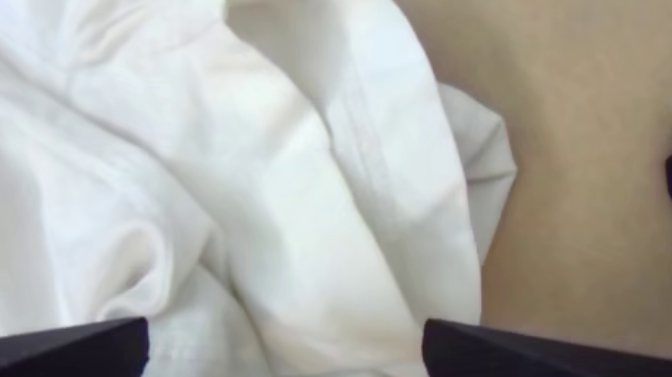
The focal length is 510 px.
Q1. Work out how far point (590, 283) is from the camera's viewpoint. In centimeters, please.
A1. 18.7 cm.

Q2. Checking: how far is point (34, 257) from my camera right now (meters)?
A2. 0.172 m.

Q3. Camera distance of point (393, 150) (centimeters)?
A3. 13.7 cm.

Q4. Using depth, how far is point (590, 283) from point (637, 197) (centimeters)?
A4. 4.2 cm.

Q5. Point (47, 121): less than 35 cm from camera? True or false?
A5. True.

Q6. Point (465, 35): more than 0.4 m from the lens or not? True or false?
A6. False.

